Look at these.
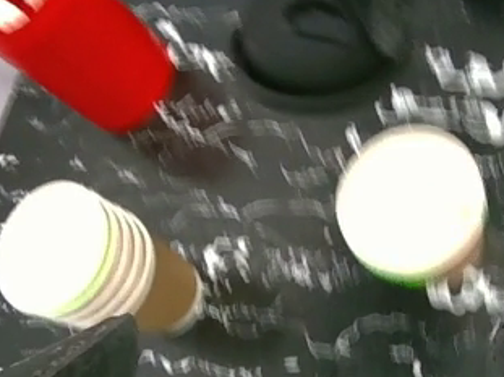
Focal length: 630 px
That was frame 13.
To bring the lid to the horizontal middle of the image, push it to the right.
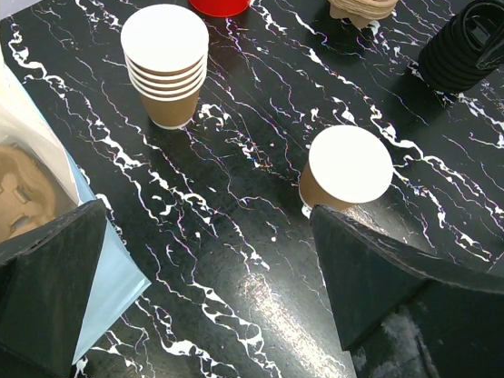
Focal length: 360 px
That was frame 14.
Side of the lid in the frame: left.
